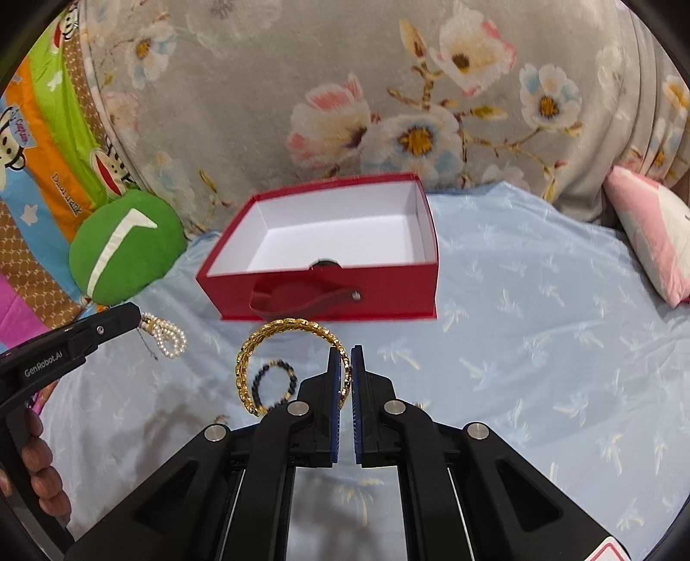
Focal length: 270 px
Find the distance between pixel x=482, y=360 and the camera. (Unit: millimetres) 268 mm
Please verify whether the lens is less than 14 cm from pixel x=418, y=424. Yes
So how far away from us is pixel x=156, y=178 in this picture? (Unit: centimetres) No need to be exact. 54 cm
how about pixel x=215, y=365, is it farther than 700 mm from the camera No
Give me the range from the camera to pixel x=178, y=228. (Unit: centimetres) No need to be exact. 63 cm
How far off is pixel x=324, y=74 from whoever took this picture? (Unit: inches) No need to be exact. 14 in
